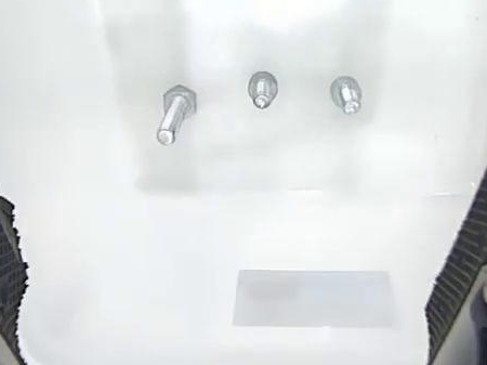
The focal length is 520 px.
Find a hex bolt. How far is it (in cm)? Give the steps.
Location: (180, 101)
Endpoints: (172, 143), (183, 87)
Size in pixels = √((183 − 172)² + (143 − 87)²) = 57 px
Actual size ≈ 2.5 cm
Distance from the camera = focal length × actual size ÷ size in pixels = 520 × 2.5 ÷ 57 = 22.8 cm
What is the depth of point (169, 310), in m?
0.200
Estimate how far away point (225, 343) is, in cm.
18.4
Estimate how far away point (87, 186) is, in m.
0.256
